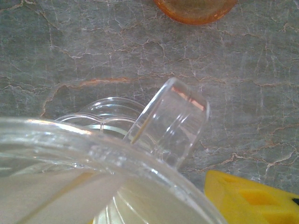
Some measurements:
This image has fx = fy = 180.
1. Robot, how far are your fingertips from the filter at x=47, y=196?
Around 1.9 inches to the filter at x=47, y=196.
